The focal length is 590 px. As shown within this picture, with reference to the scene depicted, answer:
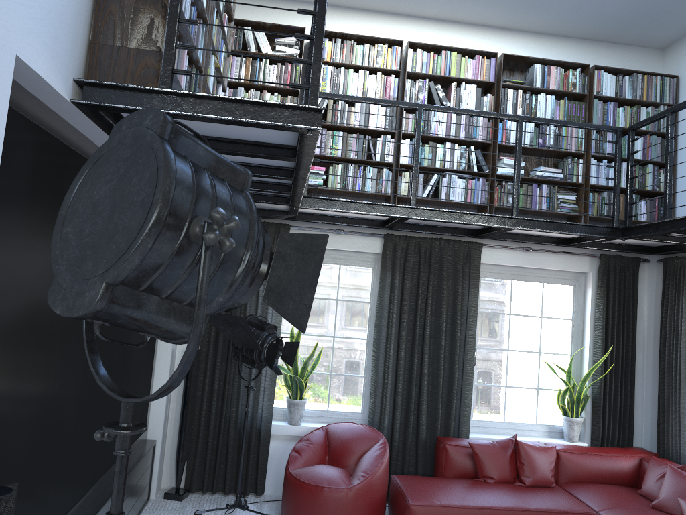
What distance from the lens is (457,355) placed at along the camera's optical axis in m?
5.37

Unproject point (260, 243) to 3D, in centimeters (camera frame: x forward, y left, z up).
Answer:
(113, 16, -2)

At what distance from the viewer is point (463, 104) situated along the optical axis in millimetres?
5463

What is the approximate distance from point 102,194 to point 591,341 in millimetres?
5524

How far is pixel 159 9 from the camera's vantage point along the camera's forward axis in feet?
7.83

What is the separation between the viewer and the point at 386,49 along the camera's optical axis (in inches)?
214

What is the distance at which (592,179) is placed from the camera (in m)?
5.54

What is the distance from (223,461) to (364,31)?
4.14 m

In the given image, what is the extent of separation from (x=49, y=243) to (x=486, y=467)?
3.87 metres

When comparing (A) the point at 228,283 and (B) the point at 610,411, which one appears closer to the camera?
(A) the point at 228,283

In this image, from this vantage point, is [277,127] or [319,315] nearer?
[277,127]

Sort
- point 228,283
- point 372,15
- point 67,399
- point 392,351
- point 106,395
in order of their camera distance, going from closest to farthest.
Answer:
point 228,283
point 67,399
point 106,395
point 392,351
point 372,15

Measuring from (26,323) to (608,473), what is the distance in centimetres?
481

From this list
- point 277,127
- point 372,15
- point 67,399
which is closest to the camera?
point 277,127

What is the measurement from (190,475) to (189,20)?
407 centimetres

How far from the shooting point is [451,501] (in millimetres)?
4372

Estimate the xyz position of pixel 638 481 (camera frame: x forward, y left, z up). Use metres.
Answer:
(5.16, -2.57, -2.15)

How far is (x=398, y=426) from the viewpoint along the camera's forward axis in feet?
17.3

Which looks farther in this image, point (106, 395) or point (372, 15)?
point (372, 15)

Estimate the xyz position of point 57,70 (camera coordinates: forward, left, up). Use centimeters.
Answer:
(208, 100, 57)

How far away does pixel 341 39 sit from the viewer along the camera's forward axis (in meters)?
5.51

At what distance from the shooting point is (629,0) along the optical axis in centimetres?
514

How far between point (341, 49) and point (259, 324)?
258 cm
